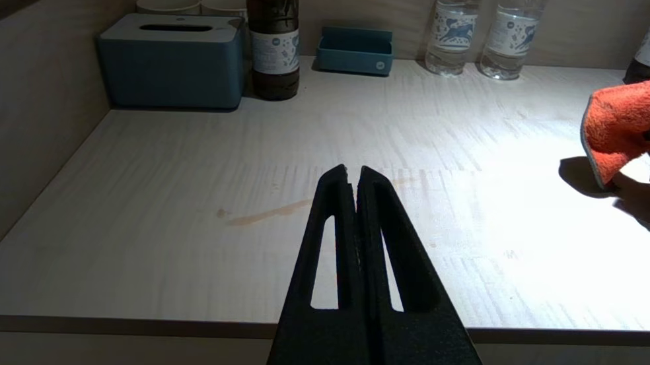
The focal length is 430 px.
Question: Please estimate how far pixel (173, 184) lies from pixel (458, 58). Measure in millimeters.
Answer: 476

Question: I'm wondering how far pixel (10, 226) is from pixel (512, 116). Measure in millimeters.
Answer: 588

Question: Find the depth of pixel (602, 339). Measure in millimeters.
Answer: 322

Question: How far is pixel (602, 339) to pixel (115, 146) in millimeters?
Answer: 494

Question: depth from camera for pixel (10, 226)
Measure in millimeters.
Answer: 366

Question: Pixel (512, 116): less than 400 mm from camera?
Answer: no

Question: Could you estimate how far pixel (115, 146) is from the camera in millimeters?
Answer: 477

